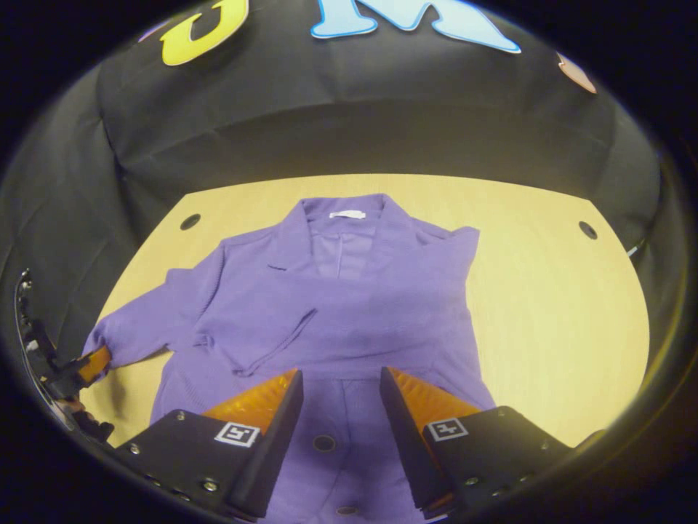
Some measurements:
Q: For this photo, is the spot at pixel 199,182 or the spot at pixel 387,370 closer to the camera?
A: The spot at pixel 387,370 is closer.
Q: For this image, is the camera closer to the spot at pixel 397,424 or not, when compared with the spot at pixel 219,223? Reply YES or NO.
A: YES
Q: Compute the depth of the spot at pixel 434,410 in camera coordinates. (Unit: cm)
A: Roughly 8.3 cm.
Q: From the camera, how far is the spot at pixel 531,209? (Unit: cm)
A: It's about 35.3 cm away.
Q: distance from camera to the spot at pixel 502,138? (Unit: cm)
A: Maybe 33.1 cm.
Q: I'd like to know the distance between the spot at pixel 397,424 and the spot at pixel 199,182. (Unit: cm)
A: Close to 68.6 cm.
